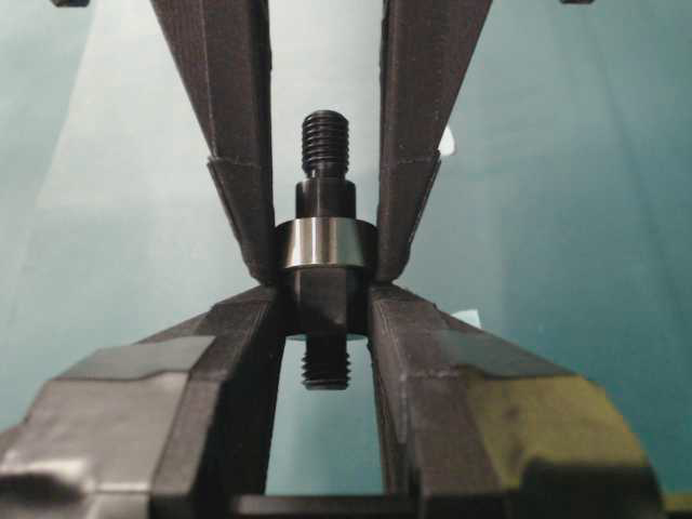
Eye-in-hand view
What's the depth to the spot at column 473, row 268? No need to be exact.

25 cm

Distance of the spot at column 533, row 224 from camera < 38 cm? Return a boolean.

True

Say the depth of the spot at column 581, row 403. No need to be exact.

7 cm

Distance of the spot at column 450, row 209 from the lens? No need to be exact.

27 cm

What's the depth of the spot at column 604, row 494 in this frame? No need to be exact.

6 cm

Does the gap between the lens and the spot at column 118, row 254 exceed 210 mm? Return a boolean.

True

